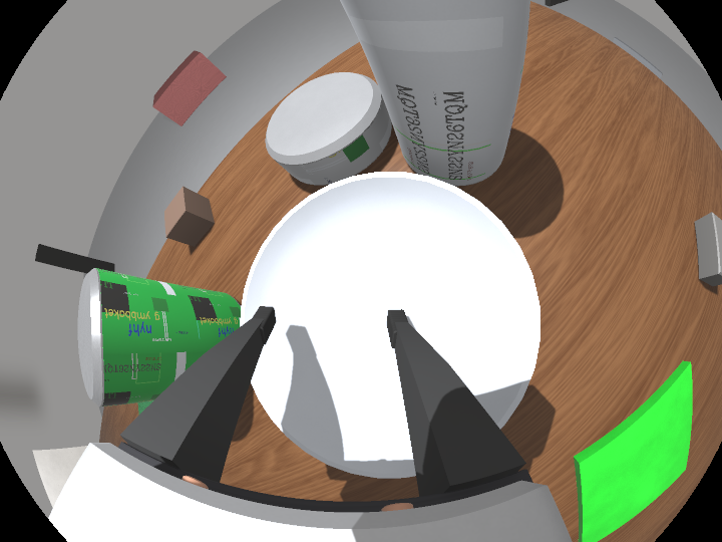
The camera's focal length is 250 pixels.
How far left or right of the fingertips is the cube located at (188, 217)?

Left: 12.8 cm

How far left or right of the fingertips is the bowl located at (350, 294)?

Right: 1.0 cm

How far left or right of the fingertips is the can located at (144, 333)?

Left: 8.8 cm

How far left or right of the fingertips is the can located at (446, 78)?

Right: 4.1 cm

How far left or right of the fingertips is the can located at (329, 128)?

Left: 0.2 cm

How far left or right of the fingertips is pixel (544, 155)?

Right: 13.1 cm

